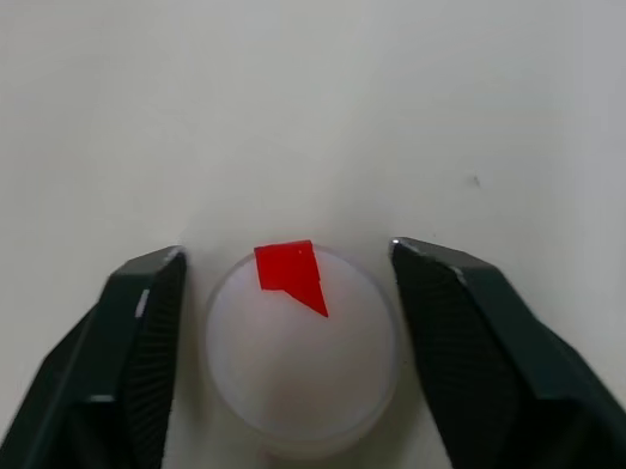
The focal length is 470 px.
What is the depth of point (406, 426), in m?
0.09
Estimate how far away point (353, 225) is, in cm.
10.4
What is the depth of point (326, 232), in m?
0.10
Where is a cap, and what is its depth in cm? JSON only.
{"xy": [301, 346], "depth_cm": 8.8}
